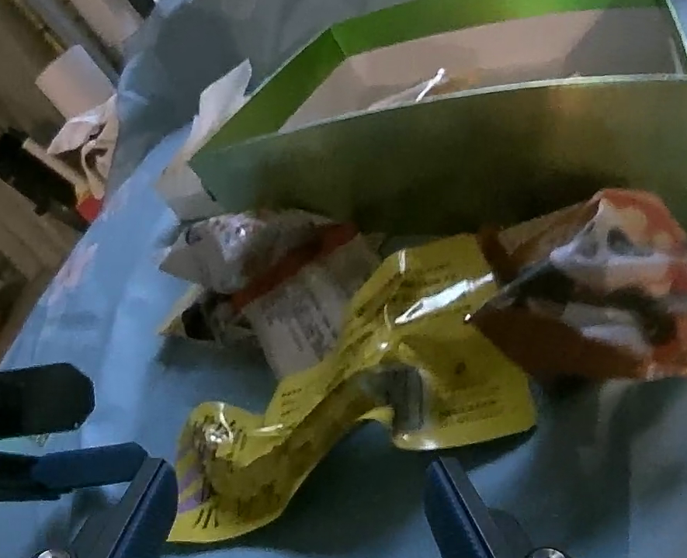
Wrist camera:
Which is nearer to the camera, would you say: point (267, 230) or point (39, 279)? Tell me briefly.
Point (267, 230).
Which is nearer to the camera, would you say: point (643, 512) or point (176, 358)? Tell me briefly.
Point (643, 512).
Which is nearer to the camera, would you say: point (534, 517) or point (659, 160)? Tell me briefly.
Point (534, 517).
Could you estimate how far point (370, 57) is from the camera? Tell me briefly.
That's 37.8 cm.
